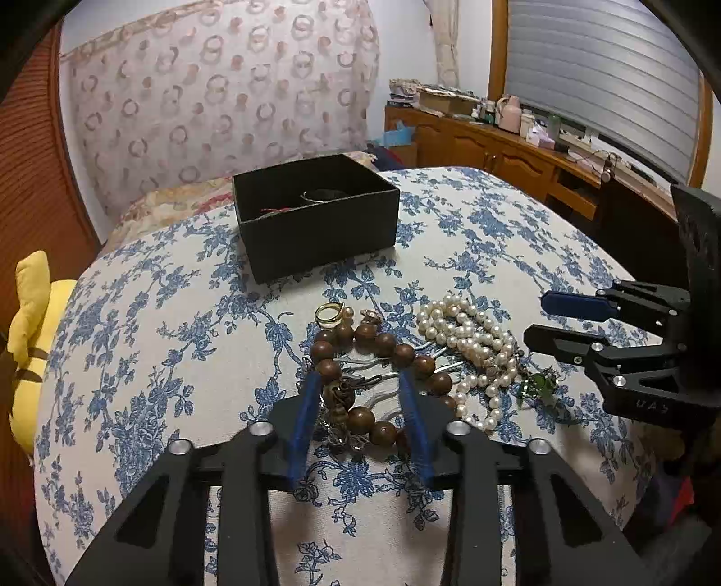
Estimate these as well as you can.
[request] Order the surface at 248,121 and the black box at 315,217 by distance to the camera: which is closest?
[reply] the black box at 315,217
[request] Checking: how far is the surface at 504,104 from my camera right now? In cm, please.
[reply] 117.2 centimeters
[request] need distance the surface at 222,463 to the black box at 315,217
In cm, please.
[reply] 17.0 centimeters
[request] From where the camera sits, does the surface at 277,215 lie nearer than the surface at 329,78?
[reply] yes
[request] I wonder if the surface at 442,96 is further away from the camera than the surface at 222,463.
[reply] yes
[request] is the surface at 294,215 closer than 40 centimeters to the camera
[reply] yes
